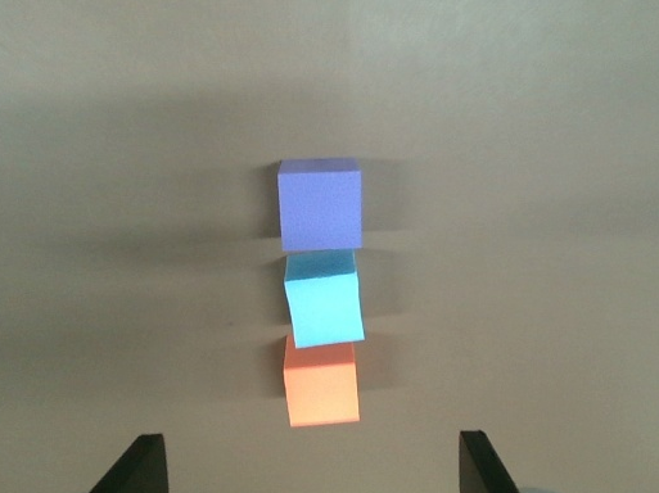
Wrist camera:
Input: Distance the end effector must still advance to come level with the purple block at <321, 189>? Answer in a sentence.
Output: In the pointing direction, the distance still to close between the jaws and the purple block at <321, 189> is 20.6 centimeters.
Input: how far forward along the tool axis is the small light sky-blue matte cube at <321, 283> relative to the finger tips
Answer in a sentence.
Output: In the gripper's forward direction, the gap from the tips to the small light sky-blue matte cube at <321, 283> measures 23.2 centimeters.
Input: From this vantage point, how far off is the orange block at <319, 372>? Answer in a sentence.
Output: From the lens, the orange block at <319, 372> is about 42.2 centimeters away.
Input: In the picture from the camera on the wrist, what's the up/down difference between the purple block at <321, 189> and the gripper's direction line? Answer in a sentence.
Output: To bring the jaws onto the purple block at <321, 189> vertically in the wrist view, the gripper should travel 8.6 centimeters up.
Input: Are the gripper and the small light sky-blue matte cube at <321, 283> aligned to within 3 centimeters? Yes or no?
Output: yes
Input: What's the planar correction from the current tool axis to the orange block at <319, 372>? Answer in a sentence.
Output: To center the orange block at <319, 372> on the tool axis, the gripper moves 1.0 centimeters left and 6.7 centimeters down.
